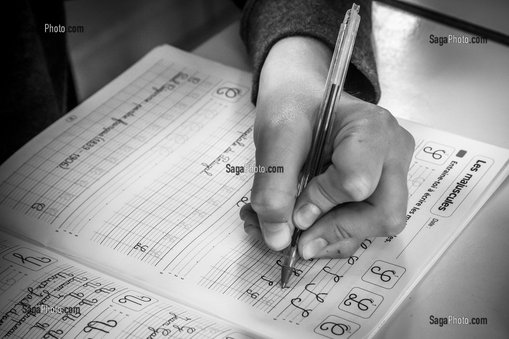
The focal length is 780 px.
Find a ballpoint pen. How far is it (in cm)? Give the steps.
Location: (324, 124)
Opposite edges: (281, 286), (354, 3)
Span in pixels = √((354 - 281)² + (286 - 3)²) = 292 px
Actual span ≈ 12.5 cm
Depth = focal length · actual span / span in pixels = 780 · 12.5 / 292 = 33.4 cm
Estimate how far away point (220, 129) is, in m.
0.415
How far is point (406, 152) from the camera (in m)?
0.338
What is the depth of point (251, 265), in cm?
33.7
